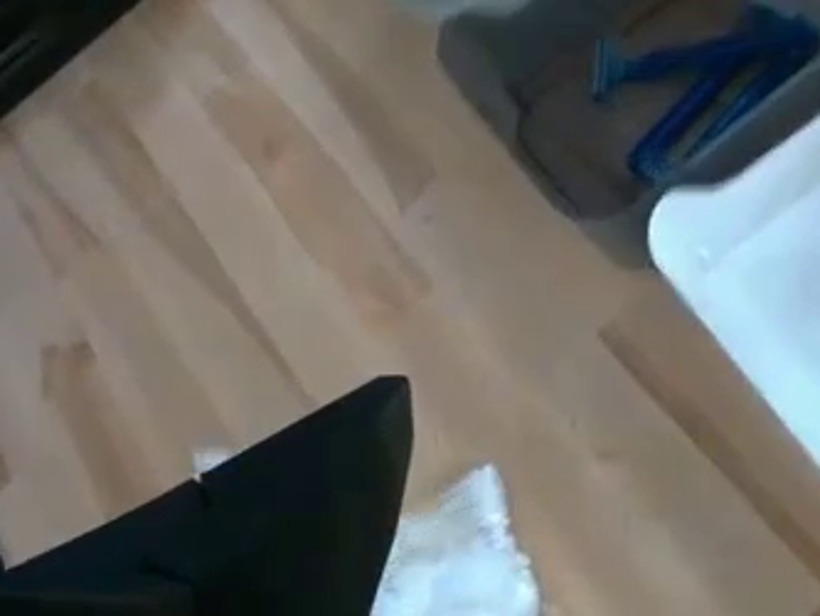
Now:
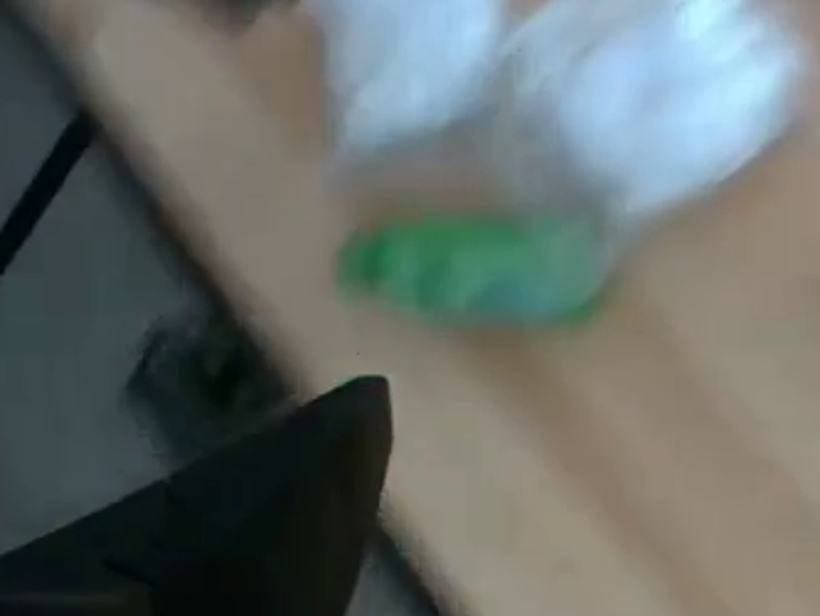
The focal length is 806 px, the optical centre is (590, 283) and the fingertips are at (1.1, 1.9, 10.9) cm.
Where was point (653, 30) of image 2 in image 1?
[466, 548]
